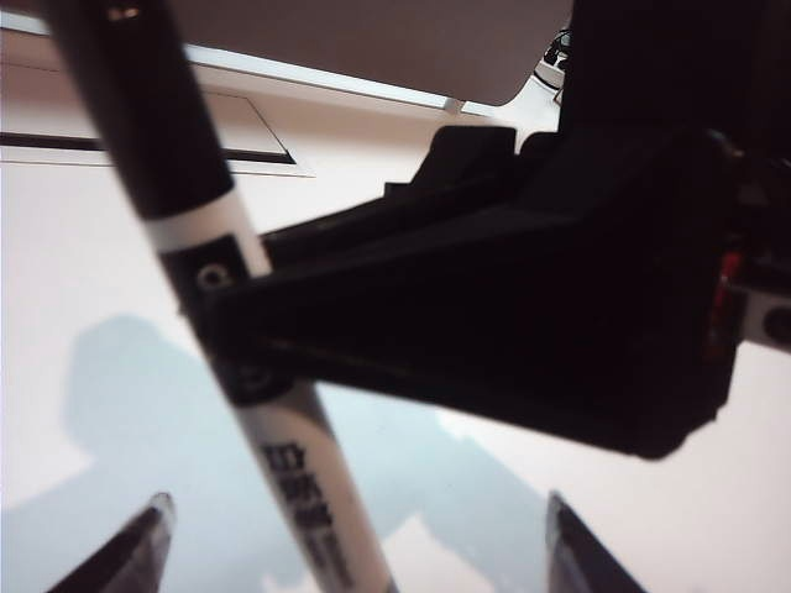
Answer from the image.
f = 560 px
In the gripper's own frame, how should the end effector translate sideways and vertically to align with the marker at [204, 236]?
left by 19 mm, then up by 49 mm
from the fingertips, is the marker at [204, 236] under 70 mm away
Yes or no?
yes
